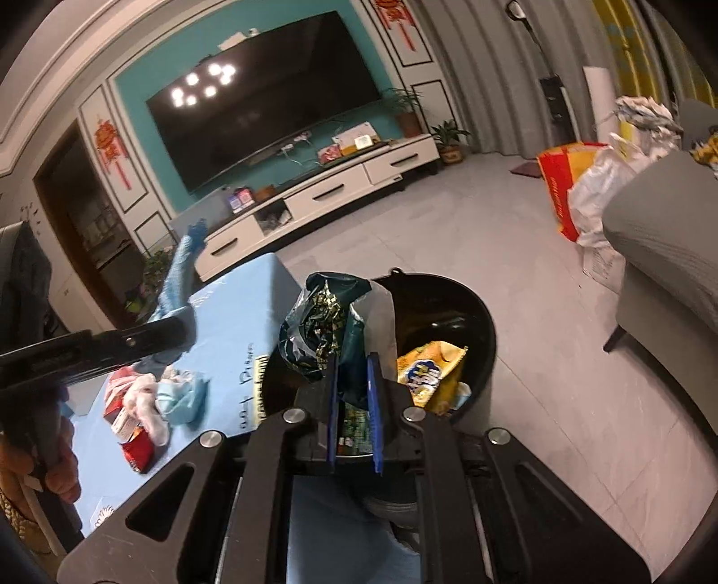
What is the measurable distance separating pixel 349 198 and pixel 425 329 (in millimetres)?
1720

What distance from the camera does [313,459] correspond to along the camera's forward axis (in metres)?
0.064

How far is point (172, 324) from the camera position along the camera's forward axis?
0.140 meters

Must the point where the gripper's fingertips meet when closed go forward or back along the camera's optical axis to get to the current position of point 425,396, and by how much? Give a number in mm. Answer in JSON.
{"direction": "forward", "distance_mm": 130}

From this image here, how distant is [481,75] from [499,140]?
59.0 cm

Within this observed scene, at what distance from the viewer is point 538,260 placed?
2.691 ft

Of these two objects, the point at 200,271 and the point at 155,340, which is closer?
the point at 155,340

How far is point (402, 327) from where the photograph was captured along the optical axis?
1.078ft

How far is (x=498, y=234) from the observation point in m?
1.048

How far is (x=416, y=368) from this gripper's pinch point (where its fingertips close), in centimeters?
17.5

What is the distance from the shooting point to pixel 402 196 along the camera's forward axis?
1.844m

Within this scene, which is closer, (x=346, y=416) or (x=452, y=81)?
(x=346, y=416)

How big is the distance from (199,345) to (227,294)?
5.36 inches

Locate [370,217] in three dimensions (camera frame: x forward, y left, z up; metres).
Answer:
(1.752, -0.101, 0.485)

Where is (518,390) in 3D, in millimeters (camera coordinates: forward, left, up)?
(526, -376, -225)

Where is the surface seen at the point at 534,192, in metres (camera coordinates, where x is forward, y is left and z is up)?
(1.215, -0.986, 0.548)

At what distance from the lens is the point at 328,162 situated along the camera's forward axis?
1884 mm

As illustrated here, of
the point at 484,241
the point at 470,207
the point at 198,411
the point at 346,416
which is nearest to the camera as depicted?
the point at 346,416

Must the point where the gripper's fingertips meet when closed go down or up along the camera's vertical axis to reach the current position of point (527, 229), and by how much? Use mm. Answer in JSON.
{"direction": "up", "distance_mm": 301}

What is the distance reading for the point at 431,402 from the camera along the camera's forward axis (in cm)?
26.0

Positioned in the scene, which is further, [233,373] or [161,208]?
[161,208]

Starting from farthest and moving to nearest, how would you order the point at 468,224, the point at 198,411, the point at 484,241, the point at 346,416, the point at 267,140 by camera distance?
the point at 267,140 > the point at 468,224 > the point at 484,241 > the point at 198,411 > the point at 346,416

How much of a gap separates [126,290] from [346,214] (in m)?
2.886

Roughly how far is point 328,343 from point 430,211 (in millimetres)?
1503

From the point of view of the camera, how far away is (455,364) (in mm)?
269

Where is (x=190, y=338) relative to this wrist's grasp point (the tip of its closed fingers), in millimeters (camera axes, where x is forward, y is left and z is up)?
(21, 104, 7)

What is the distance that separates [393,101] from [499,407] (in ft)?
7.183
